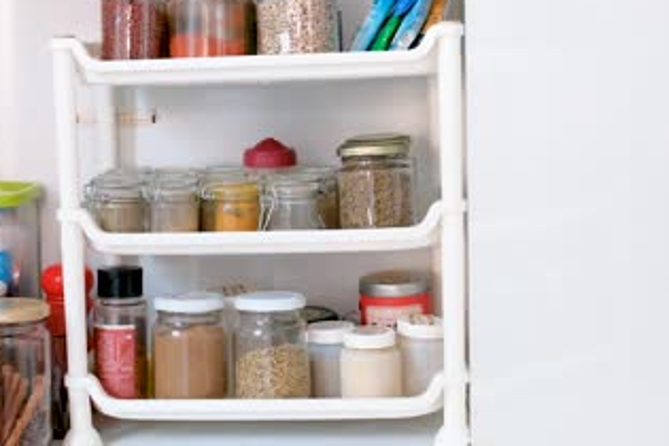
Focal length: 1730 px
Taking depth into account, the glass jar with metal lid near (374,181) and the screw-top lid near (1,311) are 0.4 m apart.
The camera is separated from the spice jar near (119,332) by 1.6 m.
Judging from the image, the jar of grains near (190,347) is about 0.1 m long.
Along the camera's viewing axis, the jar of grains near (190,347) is 1.6 m out.
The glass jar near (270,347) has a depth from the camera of 1.6 m.
